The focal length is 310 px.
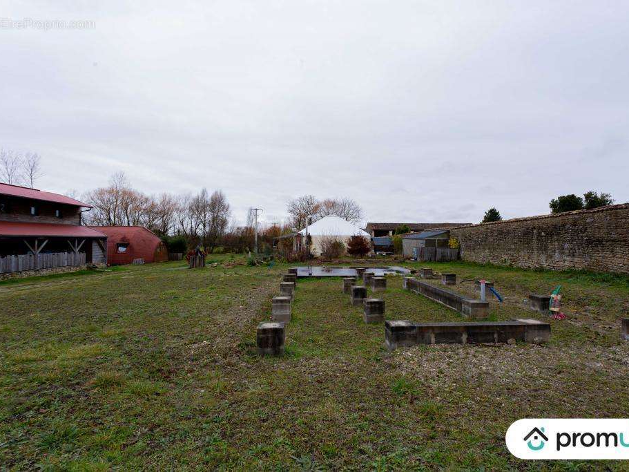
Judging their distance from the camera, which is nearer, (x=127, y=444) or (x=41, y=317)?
(x=127, y=444)

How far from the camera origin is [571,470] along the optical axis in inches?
87.5

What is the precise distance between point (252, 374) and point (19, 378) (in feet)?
9.36

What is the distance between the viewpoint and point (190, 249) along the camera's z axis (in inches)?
1397

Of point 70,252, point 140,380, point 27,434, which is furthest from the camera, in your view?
point 70,252

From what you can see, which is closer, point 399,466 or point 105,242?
point 399,466

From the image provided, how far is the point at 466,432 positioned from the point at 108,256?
29209 mm

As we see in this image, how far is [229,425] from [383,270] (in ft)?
48.5

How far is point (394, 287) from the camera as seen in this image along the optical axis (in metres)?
11.9

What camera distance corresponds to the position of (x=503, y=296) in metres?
9.74

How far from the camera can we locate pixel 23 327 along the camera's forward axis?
6505 millimetres

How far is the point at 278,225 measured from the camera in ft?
140

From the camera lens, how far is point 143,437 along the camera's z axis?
2747mm

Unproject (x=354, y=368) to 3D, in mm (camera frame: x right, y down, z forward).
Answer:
(543, 1767, 4122)

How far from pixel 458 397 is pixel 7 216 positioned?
80.3ft

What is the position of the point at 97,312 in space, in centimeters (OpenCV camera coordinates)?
(-529, 188, 788)

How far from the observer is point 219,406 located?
3.24 m

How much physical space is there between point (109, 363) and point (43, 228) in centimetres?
2074

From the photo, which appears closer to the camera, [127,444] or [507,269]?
[127,444]

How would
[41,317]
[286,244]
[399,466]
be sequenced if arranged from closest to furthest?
1. [399,466]
2. [41,317]
3. [286,244]

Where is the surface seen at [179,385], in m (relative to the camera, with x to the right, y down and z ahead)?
(-1.59, 1.78, 3.78)

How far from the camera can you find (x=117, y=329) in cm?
627

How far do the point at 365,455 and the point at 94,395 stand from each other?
120 inches
